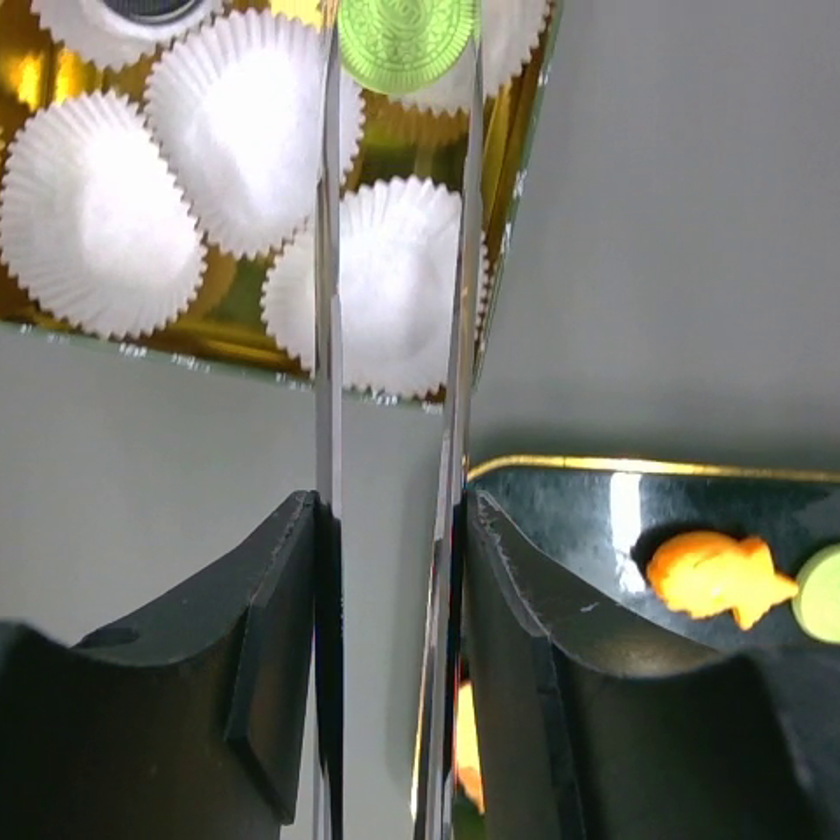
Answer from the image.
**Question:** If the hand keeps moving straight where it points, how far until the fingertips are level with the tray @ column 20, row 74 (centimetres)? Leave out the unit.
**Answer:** 14.5

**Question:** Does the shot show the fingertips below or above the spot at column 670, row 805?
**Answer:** above

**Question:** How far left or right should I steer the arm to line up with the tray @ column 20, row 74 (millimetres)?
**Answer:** left by 121

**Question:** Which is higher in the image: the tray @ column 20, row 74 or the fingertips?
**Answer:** the tray @ column 20, row 74

